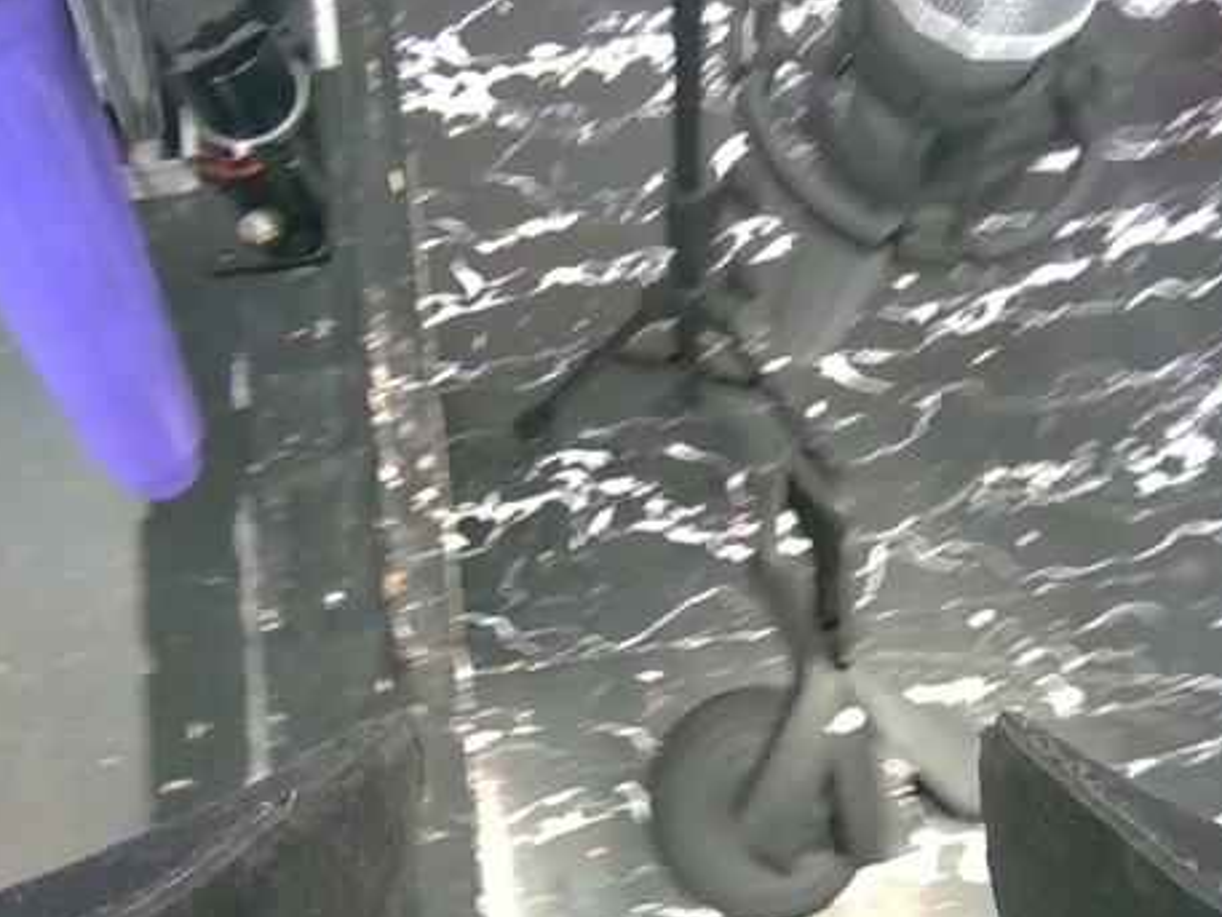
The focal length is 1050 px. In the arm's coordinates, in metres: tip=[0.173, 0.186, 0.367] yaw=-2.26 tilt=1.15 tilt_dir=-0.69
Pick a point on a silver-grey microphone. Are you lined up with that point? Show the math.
Silver-grey microphone: pixel (958, 20)
Where the gripper would land, going straight down: (697, 853)
Offset right in the image ≈ 0.052 m
Offset up in the image ≈ 0.151 m
Image right, in the arm's axes = (cos(yaw), sin(yaw)) = (cos(-2.26), sin(-2.26)) = (-0.636, -0.772)
Image up, in the arm's axes = (-sin(yaw), cos(yaw)) = (0.772, -0.636)
Move = offset right × image right + offset up × image up = 0.052 × (-0.636, -0.772) + 0.151 × (0.772, -0.636) = (0.083, -0.136) m
Goal = tip + move = (0.173, 0.186) + (0.083, -0.136) = (0.256, 0.050) m
Distance to move = √(0.083² + (-0.136)²) = 0.159 m
Lined up (within 0.02 m)? 0.159 ≥ 0.02, so no
